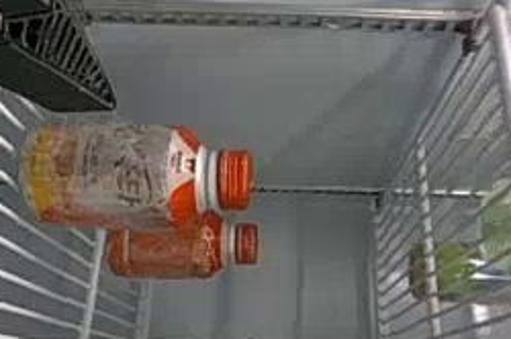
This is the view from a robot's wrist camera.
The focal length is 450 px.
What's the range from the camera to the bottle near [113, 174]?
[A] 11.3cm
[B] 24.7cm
[B] 24.7cm
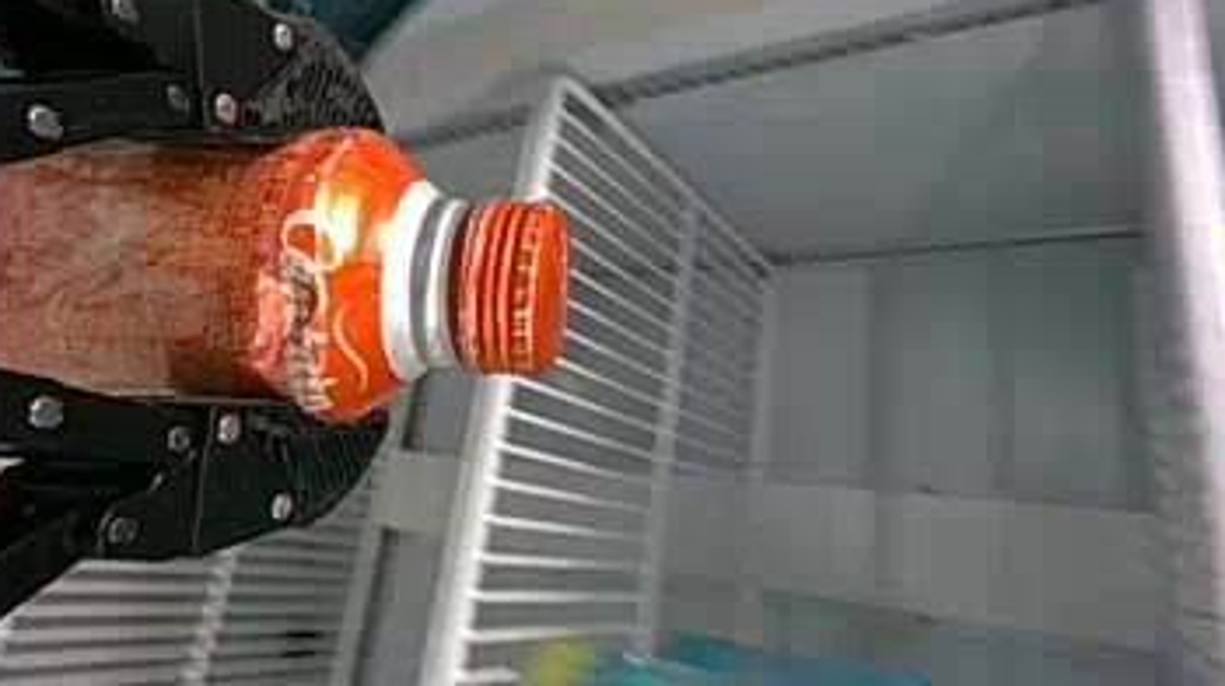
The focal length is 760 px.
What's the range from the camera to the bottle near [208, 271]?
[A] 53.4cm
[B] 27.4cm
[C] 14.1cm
[C] 14.1cm
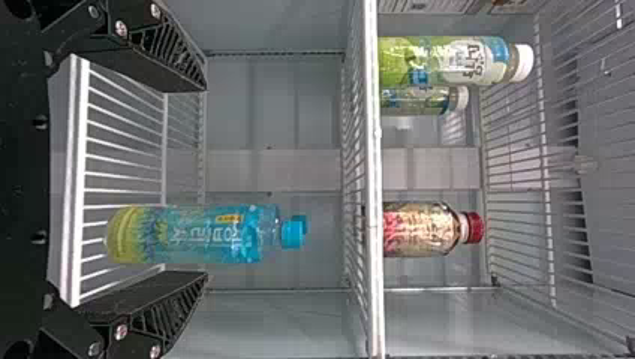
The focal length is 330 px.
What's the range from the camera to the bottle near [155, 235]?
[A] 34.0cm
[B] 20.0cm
[A] 34.0cm
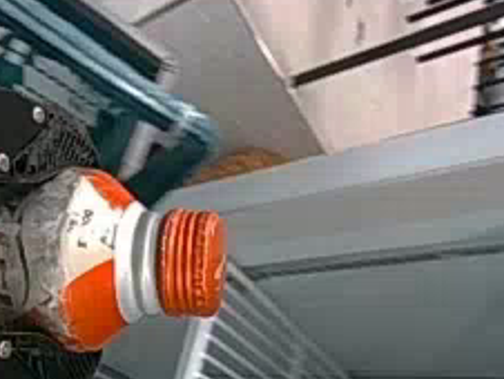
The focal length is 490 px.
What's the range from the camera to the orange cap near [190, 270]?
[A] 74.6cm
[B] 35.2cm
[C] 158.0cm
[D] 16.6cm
[D] 16.6cm
